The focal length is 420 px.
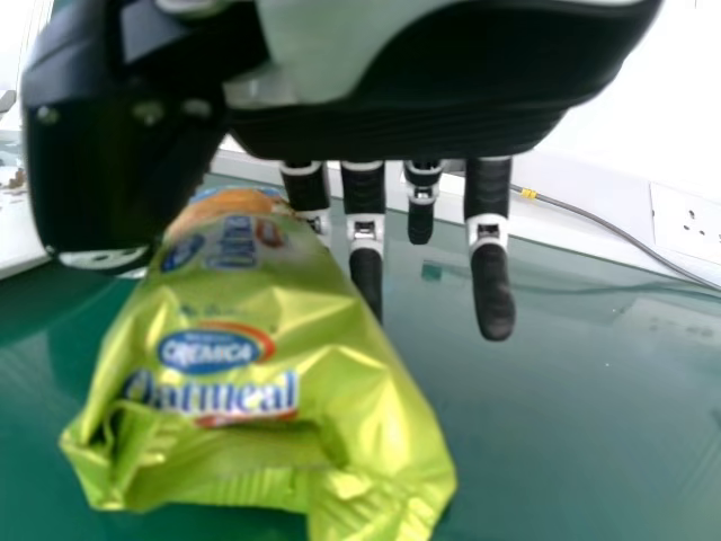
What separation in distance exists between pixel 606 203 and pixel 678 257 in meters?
0.105

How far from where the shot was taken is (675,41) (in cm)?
43.3

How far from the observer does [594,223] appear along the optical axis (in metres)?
0.439

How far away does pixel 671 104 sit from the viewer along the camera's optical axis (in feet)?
1.505

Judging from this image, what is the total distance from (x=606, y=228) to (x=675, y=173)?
0.169 meters

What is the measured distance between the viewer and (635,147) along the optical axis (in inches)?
19.12

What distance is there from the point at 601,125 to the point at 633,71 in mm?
89

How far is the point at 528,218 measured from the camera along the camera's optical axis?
44.5 centimetres

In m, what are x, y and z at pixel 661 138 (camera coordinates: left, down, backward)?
(-0.365, -0.174, -0.474)

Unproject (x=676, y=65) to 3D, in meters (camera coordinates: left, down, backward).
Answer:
(-0.386, -0.271, -0.443)

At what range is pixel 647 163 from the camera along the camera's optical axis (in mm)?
487

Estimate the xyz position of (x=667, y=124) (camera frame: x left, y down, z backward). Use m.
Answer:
(-0.372, -0.192, -0.467)

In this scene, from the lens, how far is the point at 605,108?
0.482 m

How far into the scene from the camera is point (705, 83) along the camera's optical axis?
437 millimetres

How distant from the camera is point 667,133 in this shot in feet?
1.543
